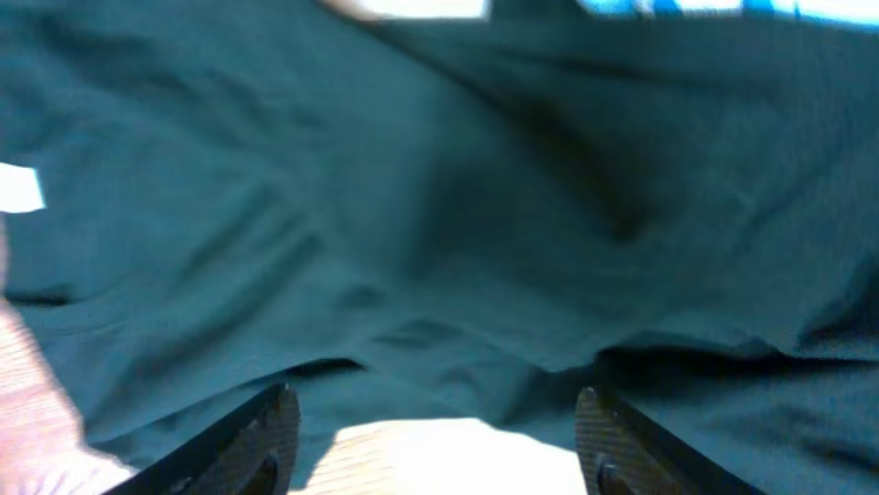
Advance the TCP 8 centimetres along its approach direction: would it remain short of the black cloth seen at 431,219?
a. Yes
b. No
a. Yes
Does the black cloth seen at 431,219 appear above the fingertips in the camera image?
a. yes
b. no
a. yes
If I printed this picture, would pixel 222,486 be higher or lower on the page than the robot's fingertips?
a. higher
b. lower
b. lower
